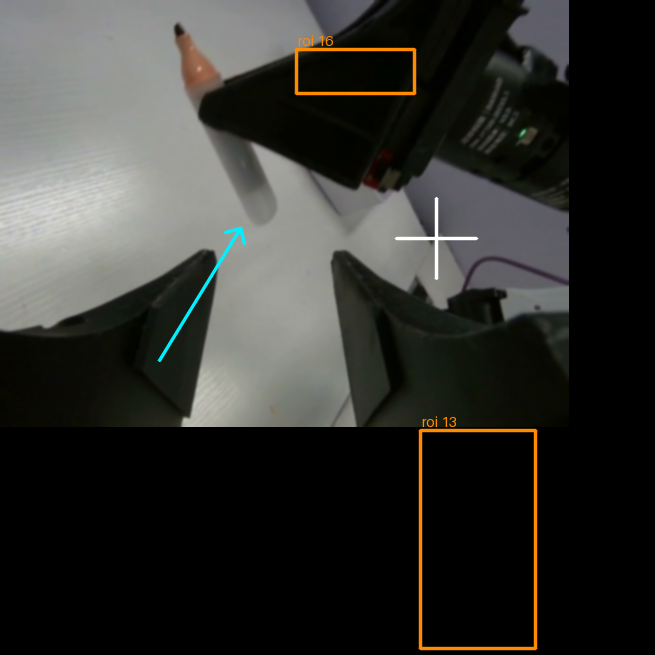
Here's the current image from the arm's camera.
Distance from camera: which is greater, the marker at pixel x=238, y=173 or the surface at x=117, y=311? marker at pixel x=238, y=173
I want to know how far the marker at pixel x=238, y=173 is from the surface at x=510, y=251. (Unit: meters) 0.698
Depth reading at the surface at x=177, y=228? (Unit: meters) 0.314
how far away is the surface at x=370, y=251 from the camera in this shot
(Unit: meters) 0.533
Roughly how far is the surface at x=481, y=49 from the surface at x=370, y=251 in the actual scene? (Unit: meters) 0.424
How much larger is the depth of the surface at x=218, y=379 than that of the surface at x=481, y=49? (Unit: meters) 0.165
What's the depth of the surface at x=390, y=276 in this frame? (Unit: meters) 0.553
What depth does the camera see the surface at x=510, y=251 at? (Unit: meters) 0.684
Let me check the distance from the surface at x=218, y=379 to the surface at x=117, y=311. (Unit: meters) 0.241
